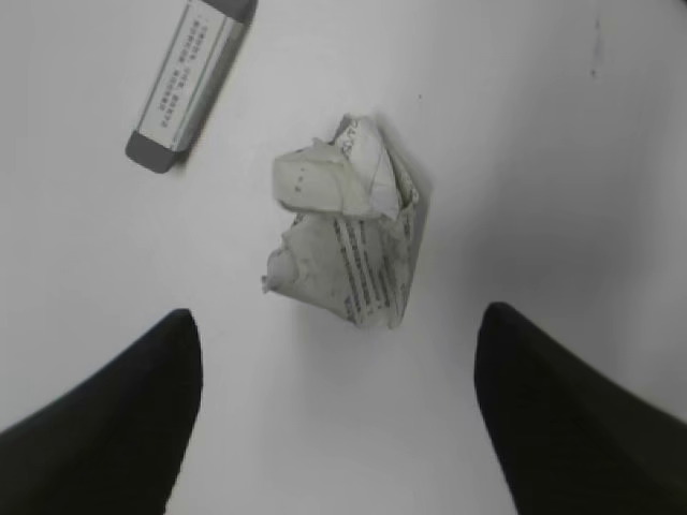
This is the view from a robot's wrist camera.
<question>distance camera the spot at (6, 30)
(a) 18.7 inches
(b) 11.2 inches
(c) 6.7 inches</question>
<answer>c</answer>
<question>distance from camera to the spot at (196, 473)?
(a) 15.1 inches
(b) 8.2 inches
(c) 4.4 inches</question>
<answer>b</answer>
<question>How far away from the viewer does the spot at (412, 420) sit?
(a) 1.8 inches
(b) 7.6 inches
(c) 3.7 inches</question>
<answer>b</answer>
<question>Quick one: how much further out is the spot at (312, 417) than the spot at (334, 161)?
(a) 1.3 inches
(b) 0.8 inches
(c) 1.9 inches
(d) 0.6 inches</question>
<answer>c</answer>
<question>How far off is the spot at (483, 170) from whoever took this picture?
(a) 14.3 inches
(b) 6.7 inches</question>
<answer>b</answer>
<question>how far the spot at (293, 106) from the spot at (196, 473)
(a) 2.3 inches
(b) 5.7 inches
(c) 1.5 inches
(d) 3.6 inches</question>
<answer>b</answer>
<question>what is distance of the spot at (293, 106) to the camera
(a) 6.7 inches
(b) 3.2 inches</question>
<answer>a</answer>
